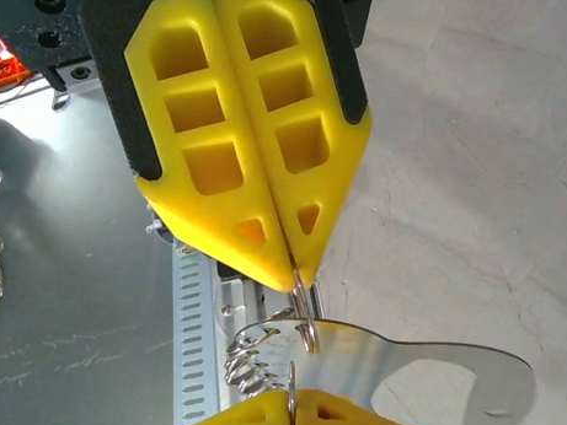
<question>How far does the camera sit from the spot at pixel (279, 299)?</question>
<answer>425 mm.</answer>
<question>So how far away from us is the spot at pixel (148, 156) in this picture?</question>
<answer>95 mm.</answer>
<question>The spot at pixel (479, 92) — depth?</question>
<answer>498 mm.</answer>
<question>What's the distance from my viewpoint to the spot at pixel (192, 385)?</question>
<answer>400 mm.</answer>
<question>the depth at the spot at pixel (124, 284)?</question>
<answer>478 mm.</answer>
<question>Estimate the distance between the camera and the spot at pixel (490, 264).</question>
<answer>393 mm.</answer>
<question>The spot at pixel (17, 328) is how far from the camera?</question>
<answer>480 mm.</answer>
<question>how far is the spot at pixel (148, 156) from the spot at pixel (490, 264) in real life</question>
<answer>360 mm.</answer>
